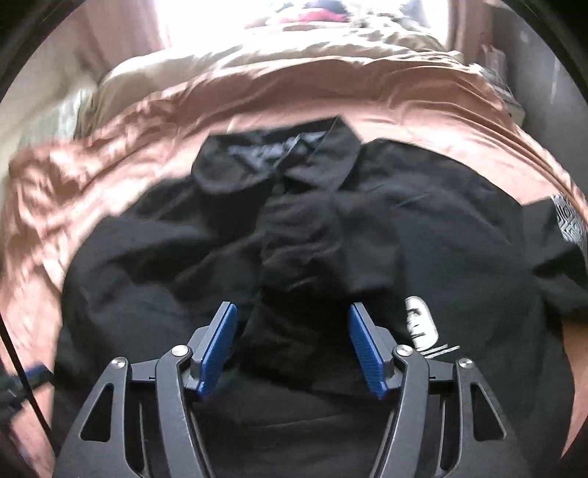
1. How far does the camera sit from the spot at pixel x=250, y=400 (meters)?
Approximately 0.108 m.
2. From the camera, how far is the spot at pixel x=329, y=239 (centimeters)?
The camera is 11.8 cm from the spot at pixel x=329, y=239.
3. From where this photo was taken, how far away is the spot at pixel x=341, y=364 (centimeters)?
It's roughly 11.6 cm from the lens.
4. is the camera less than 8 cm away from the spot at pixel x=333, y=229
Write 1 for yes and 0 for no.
0
